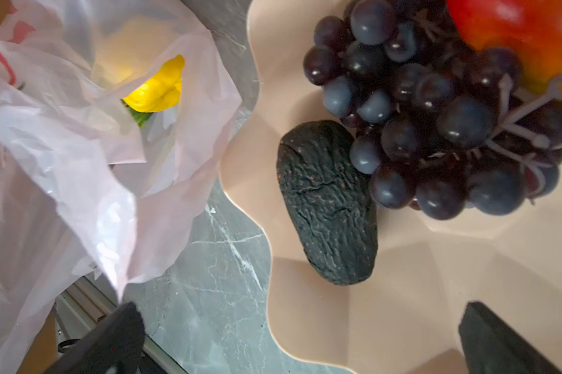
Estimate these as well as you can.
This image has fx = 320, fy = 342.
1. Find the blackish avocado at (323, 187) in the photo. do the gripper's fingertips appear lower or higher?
lower
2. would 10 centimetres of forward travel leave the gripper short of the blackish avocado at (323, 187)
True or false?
false
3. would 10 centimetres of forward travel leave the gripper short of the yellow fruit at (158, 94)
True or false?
true
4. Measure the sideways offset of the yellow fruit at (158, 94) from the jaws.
left by 13.2 centimetres
